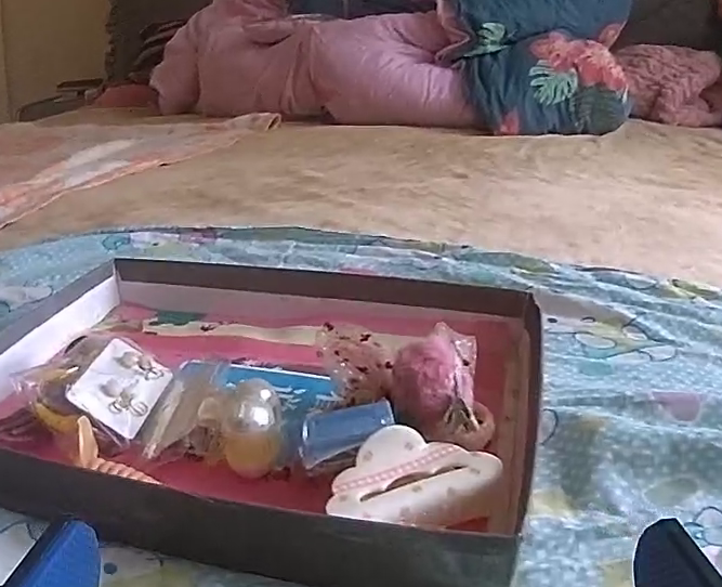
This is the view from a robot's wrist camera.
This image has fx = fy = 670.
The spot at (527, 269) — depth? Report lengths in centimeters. ~52.7 cm
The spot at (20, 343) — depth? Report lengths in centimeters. ~36.6 cm
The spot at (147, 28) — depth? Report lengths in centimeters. ~212.8 cm
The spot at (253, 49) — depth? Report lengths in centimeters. ~142.9 cm
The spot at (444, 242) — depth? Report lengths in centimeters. ~60.6 cm
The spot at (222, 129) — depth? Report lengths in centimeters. ~129.9 cm
